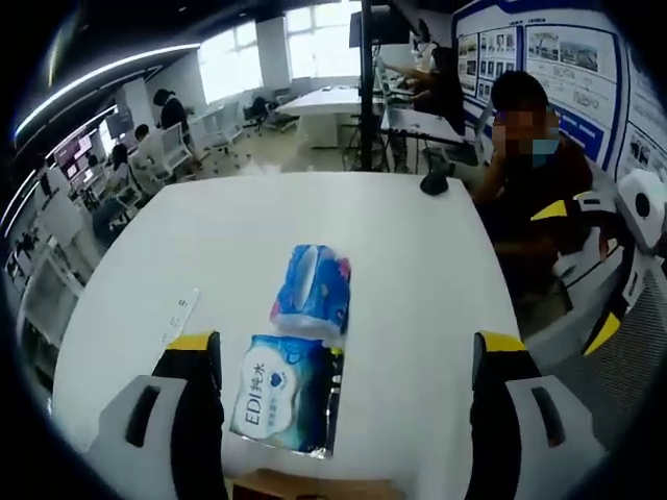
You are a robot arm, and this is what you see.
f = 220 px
measured depth of pixel (322, 167) ... 2379 mm
measured depth of pixel (306, 68) ... 3465 mm
measured depth of pixel (331, 283) ... 306 mm
measured depth of pixel (368, 420) ... 204 mm
measured depth of pixel (268, 136) ... 3481 mm
measured depth of pixel (154, 222) ... 536 mm
